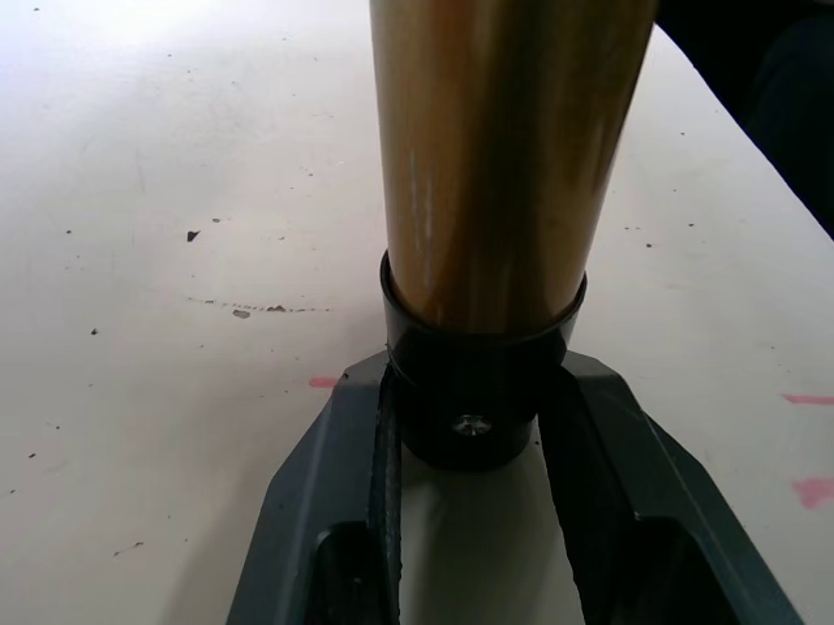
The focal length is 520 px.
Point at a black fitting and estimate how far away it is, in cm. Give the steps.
Position in the image: (467, 391)
Edges: (390, 357), (553, 378)
Apparent span = √((553 − 390)² + (378 − 357)²) = 164 px
Actual span ≈ 2.5 cm
Distance = focal length × actual span / apparent span = 520 × 2.5 / 164 = 7.9 cm
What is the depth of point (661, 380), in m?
0.100
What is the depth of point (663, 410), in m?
0.095
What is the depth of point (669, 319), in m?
0.111
